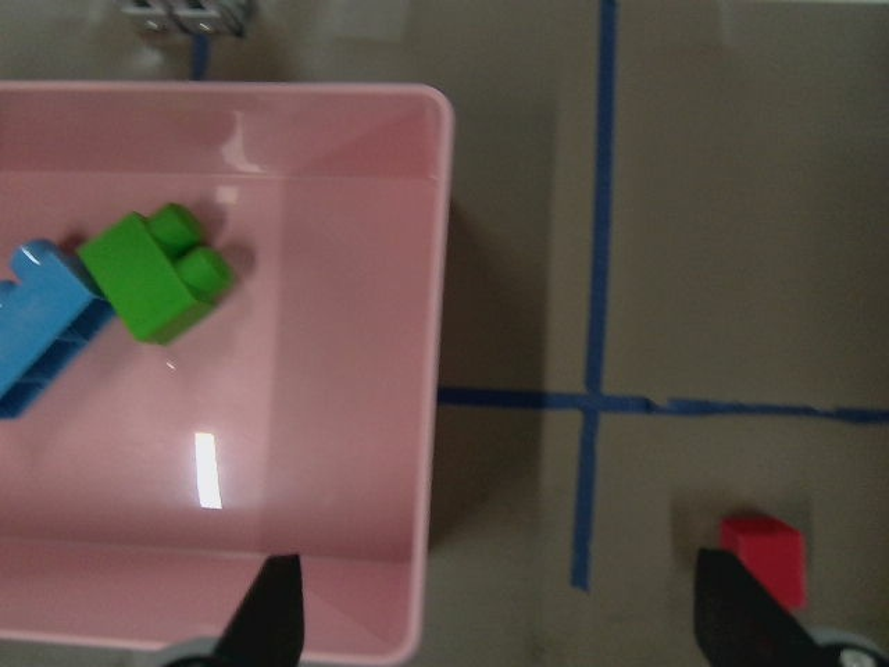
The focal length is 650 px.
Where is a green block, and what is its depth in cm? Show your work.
Pixel: (161, 278)
Endpoints: (124, 220), (195, 322)
Apparent span = √((195 − 124)² + (322 − 220)²) = 124 px
True span ≈ 6.6 cm
Depth = focal length × true span ÷ apparent span = 650 × 6.6 ÷ 124 = 34.6 cm
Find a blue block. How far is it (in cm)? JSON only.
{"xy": [53, 313], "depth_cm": 34.8}
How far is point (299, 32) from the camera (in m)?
0.39
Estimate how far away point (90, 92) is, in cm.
28.6
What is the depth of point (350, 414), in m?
0.37
